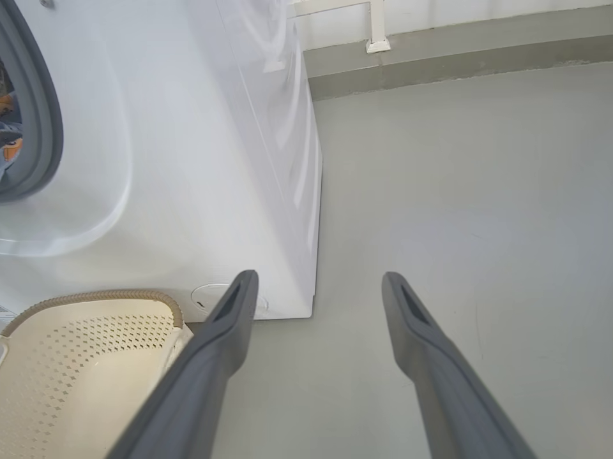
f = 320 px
Input: Estimate depth: the spot at pixel (374, 410). Measure in millimetres. A rough figure will do. Reply in plain English.
Output: Depth: 374 millimeters.
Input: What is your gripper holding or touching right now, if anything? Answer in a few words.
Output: Nothing, it's empty.
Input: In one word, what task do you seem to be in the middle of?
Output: Laundry
Input: For this photo, is the basket at pixel (68, 370) or the machine at pixel (189, 159) closer to the camera? Reply in plain English.
Output: The machine, by the look of it.
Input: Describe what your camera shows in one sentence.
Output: Two dark gripper fingers are open above a grey floor, beside a white front-loading laundry machine with a cream plastic basket in front of it.
